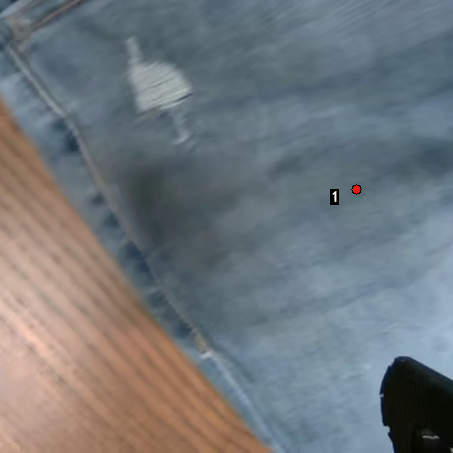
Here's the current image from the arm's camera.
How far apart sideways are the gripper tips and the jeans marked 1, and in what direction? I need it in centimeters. 6.7 centimeters right
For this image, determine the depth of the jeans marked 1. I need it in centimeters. 16.4 centimeters
